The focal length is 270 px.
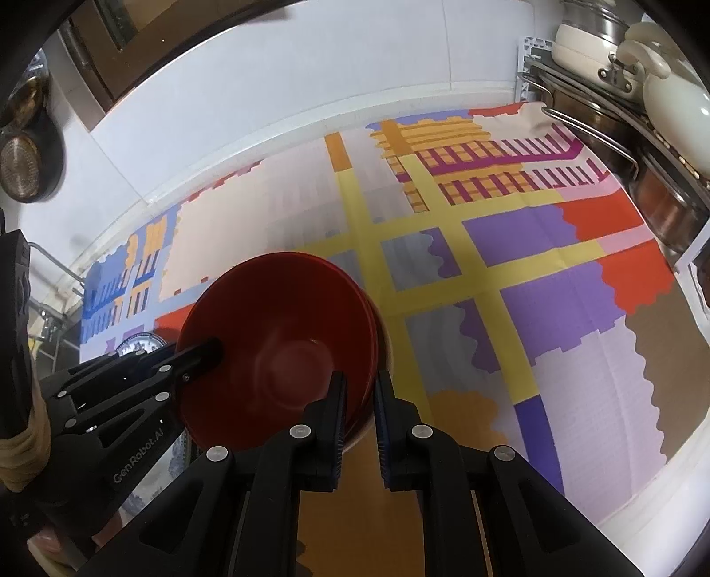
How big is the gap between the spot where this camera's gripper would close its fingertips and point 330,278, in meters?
0.057

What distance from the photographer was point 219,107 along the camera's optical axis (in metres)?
0.289

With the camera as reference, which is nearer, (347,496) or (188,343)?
(188,343)

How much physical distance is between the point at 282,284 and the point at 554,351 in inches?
8.41

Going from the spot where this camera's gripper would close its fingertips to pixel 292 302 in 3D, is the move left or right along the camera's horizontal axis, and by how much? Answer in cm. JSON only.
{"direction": "left", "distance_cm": 4.4}

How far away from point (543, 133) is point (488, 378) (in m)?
0.405

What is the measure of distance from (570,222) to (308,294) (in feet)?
0.948

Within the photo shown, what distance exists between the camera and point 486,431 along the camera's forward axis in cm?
16.8

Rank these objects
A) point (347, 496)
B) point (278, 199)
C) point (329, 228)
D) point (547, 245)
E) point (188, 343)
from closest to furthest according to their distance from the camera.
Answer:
point (188, 343) < point (347, 496) < point (547, 245) < point (329, 228) < point (278, 199)

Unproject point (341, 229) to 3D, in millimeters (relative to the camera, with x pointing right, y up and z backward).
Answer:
(-19, 80, -282)

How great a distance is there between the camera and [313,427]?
0.083 meters

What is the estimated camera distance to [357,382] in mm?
143

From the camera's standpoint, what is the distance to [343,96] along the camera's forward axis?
329 mm

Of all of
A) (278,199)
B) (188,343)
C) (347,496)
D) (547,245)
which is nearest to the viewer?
(188,343)

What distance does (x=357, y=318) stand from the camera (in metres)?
0.143

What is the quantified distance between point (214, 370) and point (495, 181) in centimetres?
34.0

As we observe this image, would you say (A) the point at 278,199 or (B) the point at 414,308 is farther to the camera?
(A) the point at 278,199

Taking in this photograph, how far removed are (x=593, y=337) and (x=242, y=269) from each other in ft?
0.926

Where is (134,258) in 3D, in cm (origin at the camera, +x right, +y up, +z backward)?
(-41.6, 8.7, -37.4)

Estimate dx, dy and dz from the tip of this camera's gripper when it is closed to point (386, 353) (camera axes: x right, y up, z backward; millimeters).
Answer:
(12, 13, 0)

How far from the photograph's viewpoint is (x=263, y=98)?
0.301 meters

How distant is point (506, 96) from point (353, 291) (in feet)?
1.618

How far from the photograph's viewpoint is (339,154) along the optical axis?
34.6 cm

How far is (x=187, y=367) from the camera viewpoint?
4.80 inches

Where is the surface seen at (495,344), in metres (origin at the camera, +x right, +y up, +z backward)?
(0.107, -0.031, -0.196)

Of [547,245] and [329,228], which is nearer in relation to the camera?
[547,245]

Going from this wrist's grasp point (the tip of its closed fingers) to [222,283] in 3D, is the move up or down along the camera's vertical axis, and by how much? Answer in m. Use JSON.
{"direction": "up", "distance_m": 0.050}
